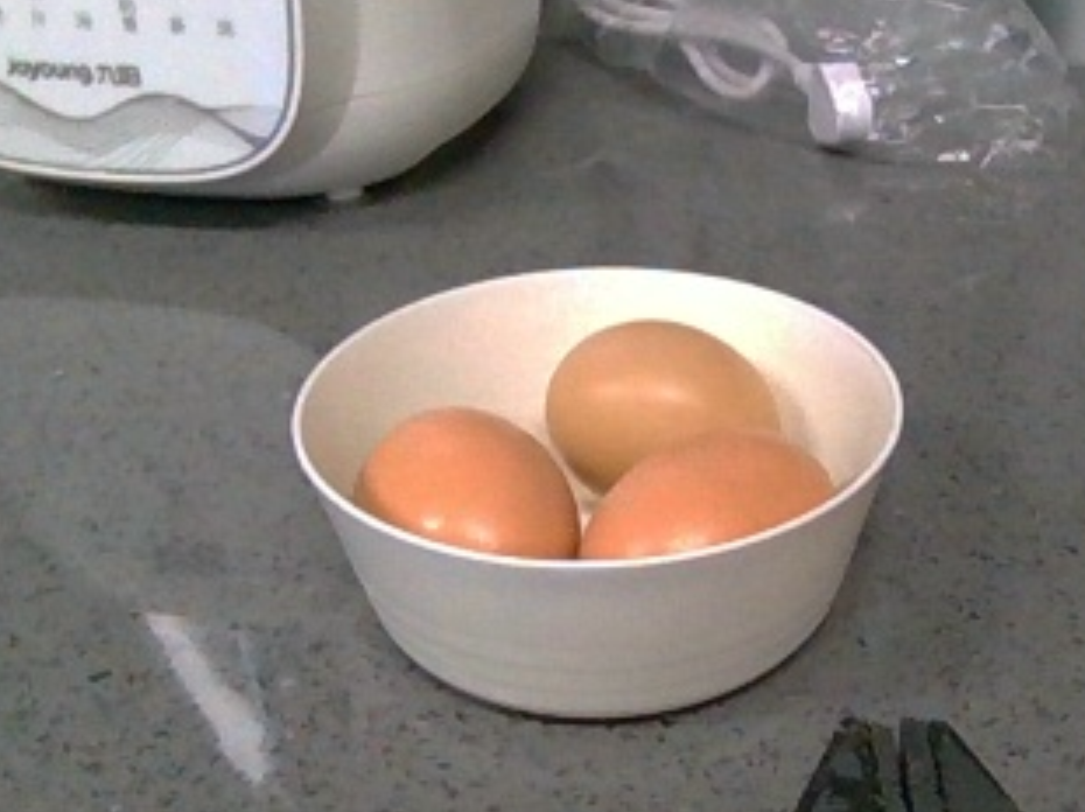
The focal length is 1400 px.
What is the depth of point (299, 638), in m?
0.283
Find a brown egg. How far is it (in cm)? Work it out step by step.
Pixel: (460, 481)
Opposite edges: (376, 452), (575, 508)
Apparent size = sqrt((575 - 376)^2 + (508 - 452)^2) = 207 px
Physical size: about 4.0 cm
Depth = focal length * physical size / apparent size = 1400 * 4.0 / 207 = 27.1 cm
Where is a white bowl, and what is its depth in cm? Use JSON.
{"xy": [554, 638], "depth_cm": 24.0}
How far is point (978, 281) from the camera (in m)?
0.448
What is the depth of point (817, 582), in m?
0.261
